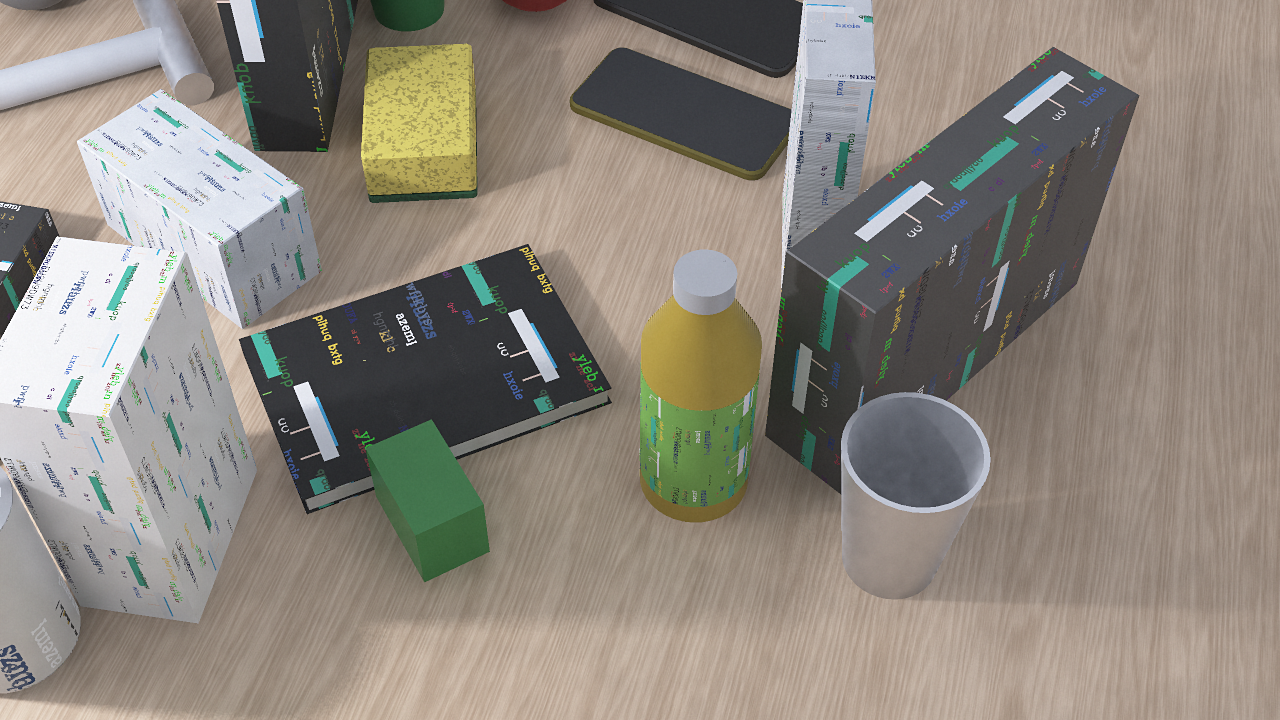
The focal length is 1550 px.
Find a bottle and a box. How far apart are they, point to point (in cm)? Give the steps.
Bottle: at (698, 393), depth ≈ 75.2 cm
Box: at (945, 255), depth ≈ 75.8 cm
Difference in the image plane ≈ 13.8 cm
Depth difference = 75.8 − 75.2 = 0.6 cm
Straight-line distance = √(difference in the image plane² + depth difference²) = √(13.8² + 0.6²) = 13.8 cm
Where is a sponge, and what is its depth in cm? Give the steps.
Position in the image: (419, 123)
Edge pixels: (363, 124), (475, 121)
Size in the image = √((475 − 363)² + (124 − 121)²) = 112 px
True size ≈ 7.0 cm
Distance = focal length × true size ÷ size in the image = 1550 × 7.0 ÷ 112 = 96.9 cm
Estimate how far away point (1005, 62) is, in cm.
108.3
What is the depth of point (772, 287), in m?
0.948
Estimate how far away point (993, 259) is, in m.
0.812
